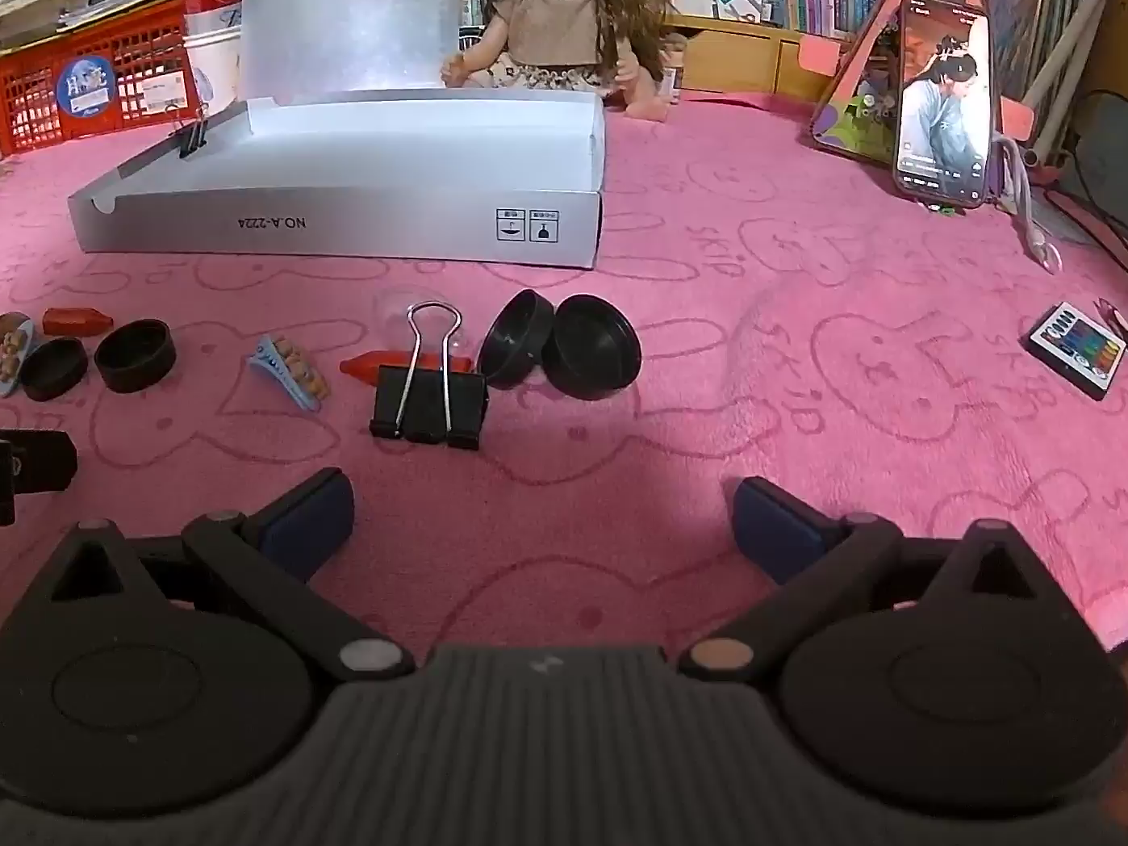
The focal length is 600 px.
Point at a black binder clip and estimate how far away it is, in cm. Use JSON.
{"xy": [418, 404], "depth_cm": 17.5}
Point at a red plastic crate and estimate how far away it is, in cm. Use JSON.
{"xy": [140, 43], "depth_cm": 51.2}
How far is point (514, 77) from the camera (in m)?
0.544
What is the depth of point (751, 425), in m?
0.186
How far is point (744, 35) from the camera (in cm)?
57.4
